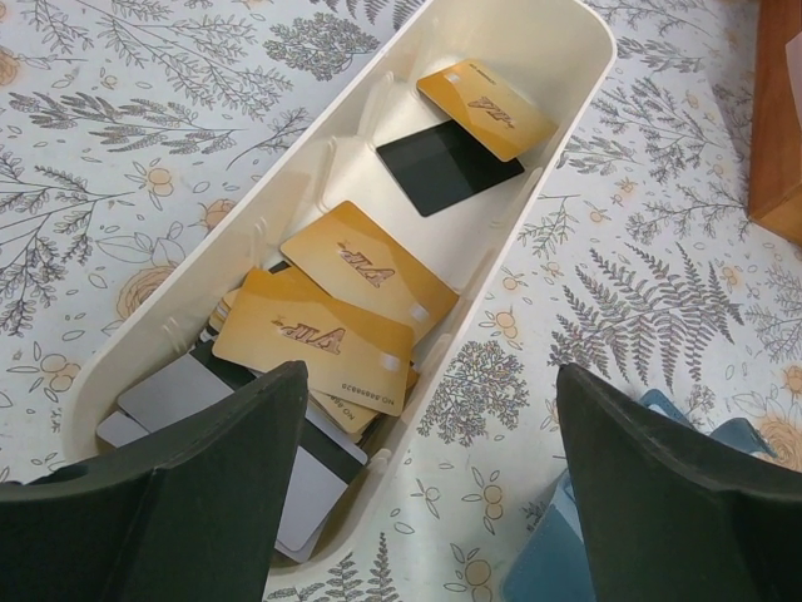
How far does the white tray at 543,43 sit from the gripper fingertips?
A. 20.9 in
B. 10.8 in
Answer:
B.
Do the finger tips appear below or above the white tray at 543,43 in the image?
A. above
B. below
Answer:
B.
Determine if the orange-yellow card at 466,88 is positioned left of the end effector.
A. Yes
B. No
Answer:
B.
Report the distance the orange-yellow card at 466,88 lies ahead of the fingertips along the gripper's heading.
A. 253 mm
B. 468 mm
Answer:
A.
